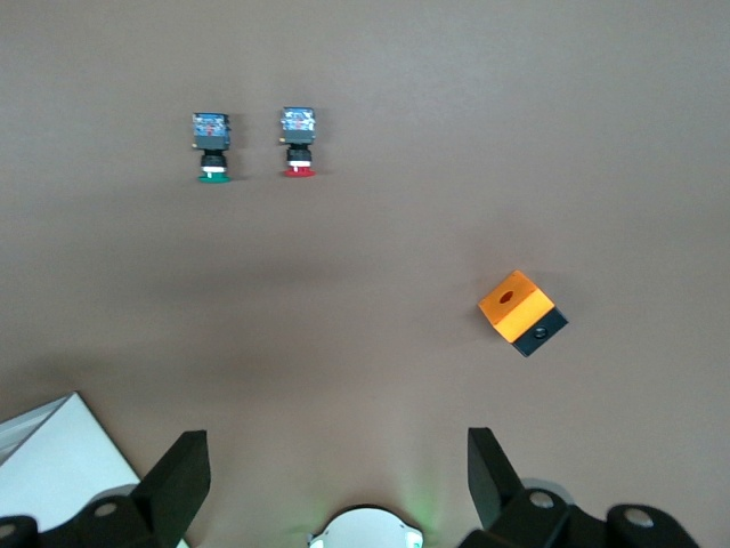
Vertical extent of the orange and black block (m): 0.078
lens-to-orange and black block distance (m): 0.540
